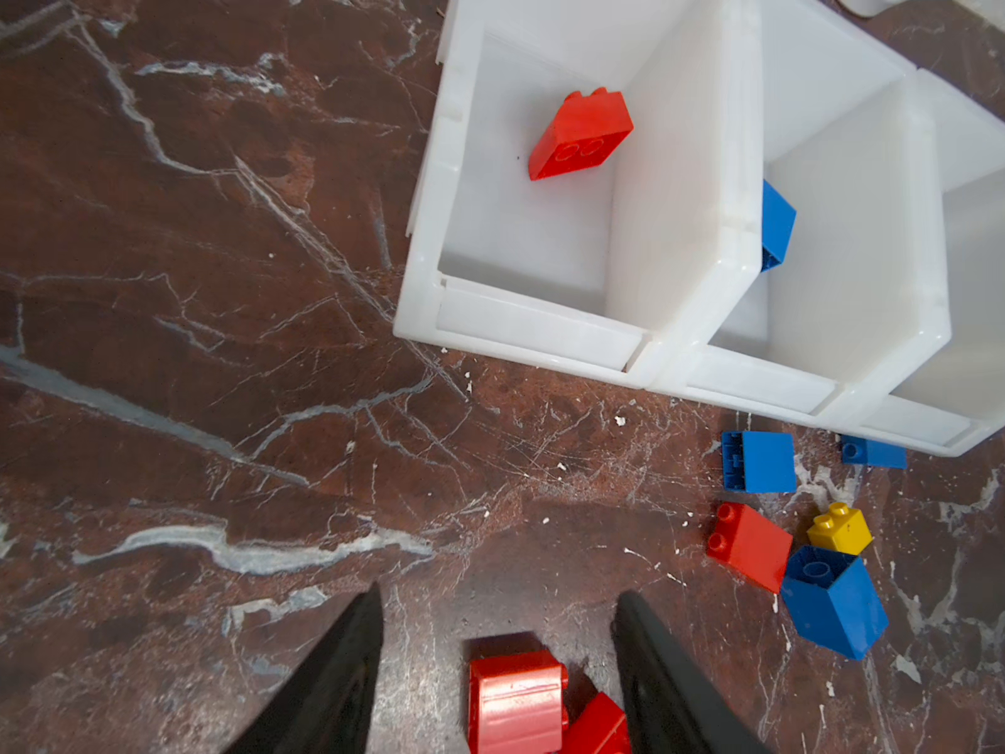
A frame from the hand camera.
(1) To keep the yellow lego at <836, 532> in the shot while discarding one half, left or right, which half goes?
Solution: Left
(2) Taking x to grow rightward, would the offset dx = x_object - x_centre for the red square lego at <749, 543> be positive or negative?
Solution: Positive
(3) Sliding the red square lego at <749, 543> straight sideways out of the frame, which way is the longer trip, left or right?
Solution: Left
